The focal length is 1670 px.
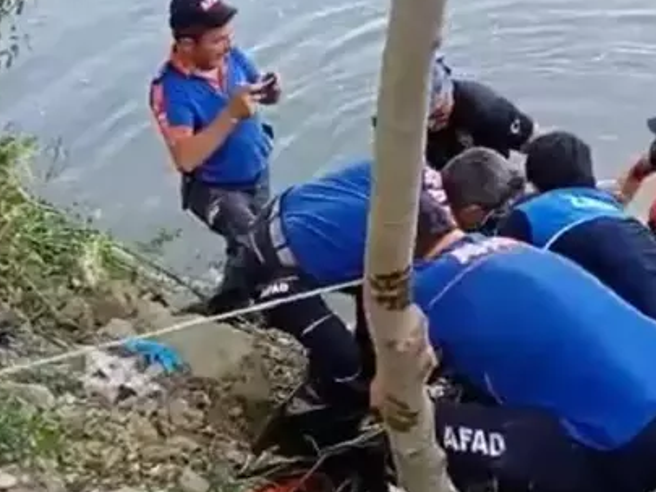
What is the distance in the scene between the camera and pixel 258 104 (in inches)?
217

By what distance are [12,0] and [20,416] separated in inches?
45.7

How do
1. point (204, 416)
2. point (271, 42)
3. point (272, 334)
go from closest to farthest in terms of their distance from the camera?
point (204, 416)
point (272, 334)
point (271, 42)

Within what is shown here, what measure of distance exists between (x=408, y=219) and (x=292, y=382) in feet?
8.82

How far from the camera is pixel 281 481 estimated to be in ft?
13.1

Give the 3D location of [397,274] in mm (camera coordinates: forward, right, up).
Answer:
(2460, 102, -42)

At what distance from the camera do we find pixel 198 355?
4.85m

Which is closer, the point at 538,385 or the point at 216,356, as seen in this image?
the point at 538,385

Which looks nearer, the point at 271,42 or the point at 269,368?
the point at 269,368

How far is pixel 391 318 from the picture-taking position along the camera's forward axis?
255 cm

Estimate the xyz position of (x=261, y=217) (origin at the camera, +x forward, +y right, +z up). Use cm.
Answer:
(478, -19, 8)

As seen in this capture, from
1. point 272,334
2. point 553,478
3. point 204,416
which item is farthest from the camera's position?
point 272,334

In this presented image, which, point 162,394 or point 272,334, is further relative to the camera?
point 272,334

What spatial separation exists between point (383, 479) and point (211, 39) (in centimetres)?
201

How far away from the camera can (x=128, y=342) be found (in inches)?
178

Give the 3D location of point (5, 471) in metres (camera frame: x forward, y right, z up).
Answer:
(3.86, -0.74, -0.52)

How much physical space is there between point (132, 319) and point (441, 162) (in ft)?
3.65

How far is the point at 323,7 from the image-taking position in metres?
8.71

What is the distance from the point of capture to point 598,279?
13.9ft

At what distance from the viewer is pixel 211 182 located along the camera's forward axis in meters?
5.74

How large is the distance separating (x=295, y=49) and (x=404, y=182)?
241 inches

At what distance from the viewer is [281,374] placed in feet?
16.5

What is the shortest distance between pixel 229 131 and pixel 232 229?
0.33m
